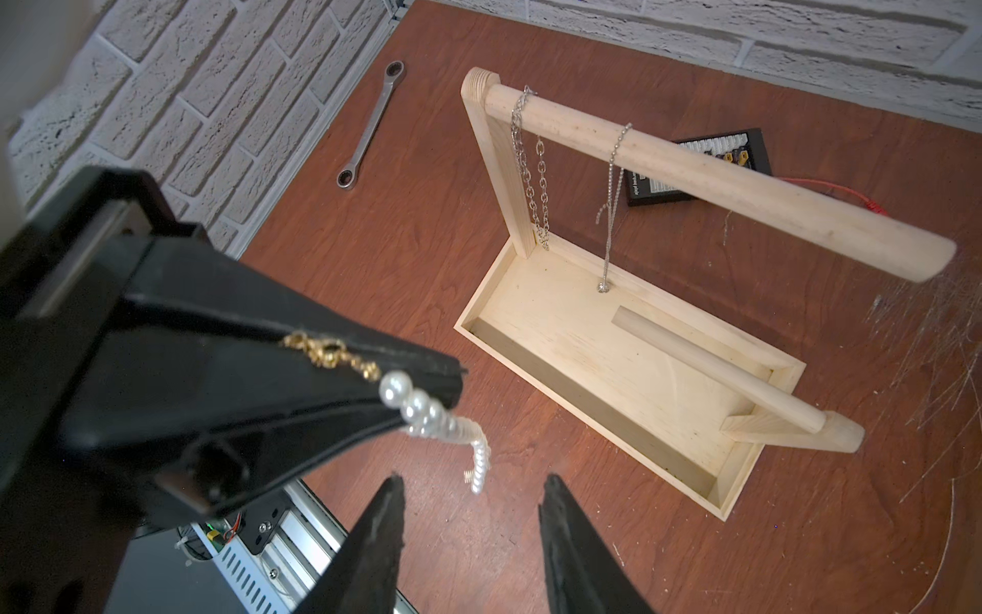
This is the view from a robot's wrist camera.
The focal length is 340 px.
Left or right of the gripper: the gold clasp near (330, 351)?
left

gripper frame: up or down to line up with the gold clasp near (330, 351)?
up

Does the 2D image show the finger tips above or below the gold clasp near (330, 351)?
below

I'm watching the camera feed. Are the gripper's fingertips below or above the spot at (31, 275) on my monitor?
below

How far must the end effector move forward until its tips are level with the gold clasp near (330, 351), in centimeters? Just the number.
0.7

